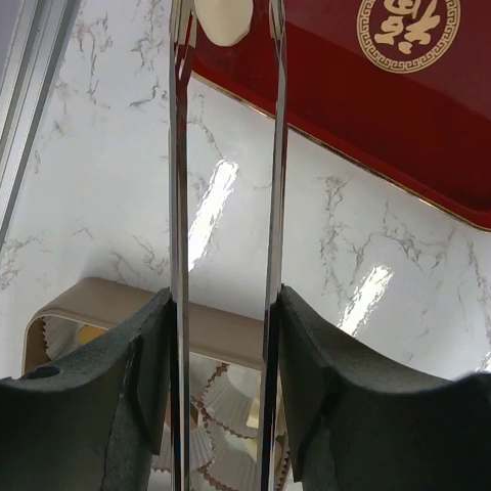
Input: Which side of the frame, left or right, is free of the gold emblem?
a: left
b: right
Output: a: left
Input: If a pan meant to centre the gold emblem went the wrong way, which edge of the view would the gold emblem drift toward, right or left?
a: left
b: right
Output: b: right
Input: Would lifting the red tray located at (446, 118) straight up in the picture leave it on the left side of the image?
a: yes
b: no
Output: b: no
